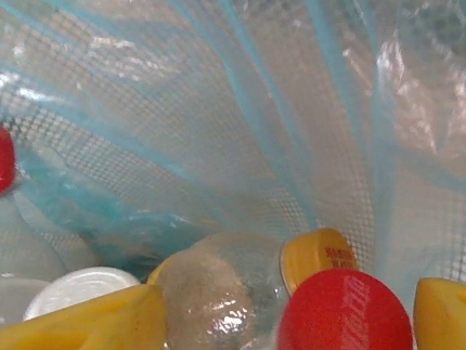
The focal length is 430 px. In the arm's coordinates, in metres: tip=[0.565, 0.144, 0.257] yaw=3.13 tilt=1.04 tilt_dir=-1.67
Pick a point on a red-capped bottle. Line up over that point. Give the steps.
Red-capped bottle: pixel (345, 337)
Where the gripper would land: (287, 304)
Offset right in the picture ≈ 0.009 m
Offset up in the picture ≈ -0.009 m
Picture right, in the arm's axes = (cos(yaw), sin(yaw)) = (cos(3.13), sin(3.13)) = (-1.000, 0.012)
Picture up, in the arm's axes = (-sin(yaw), cos(yaw)) = (-0.012, -1.000)
Move = offset right * picture right + offset up * picture up = 0.009 * (-1.000, 0.012) + (-0.009) * (-0.012, -1.000) = (-0.009, 0.009) m
New position = tip + move = (0.565, 0.144) + (-0.009, 0.009) = (0.556, 0.153) m
Distance to move = sqrt((-0.009)^2 + 0.009^2) = 0.013 m
Already lined up (within 0.02 m)? 0.013 < 0.02, so yes
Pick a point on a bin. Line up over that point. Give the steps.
Bin: pixel (116, 115)
Where the gripper would land: (287, 304)
Offset right in the picture ≈ -0.056 m
Offset up in the picture ≈ 0.071 m
Picture right, in the arm's axes = (cos(yaw), sin(yaw)) = (cos(3.13), sin(3.13)) = (-1.000, 0.012)
Picture up, in the arm's axes = (-sin(yaw), cos(yaw)) = (-0.012, -1.000)
Move = offset right * picture right + offset up * picture up = -0.056 * (-1.000, 0.012) + 0.071 * (-0.012, -1.000) = (0.055, -0.072) m
New position = tip + move = (0.565, 0.144) + (0.055, -0.072) = (0.620, 0.072) m
Distance to move = sqrt(0.055^2 + (-0.072)^2) = 0.091 m
Already lined up (within 0.02 m)? 0.091 >= 0.02, so no
